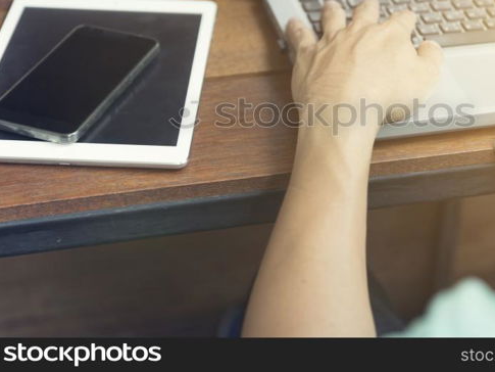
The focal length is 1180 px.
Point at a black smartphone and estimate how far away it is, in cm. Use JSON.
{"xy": [72, 84], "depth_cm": 86.7}
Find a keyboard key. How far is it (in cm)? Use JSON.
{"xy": [485, 37], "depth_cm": 92.5}
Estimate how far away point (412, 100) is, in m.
0.85
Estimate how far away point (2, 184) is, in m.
0.81
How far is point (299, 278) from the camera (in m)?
0.75
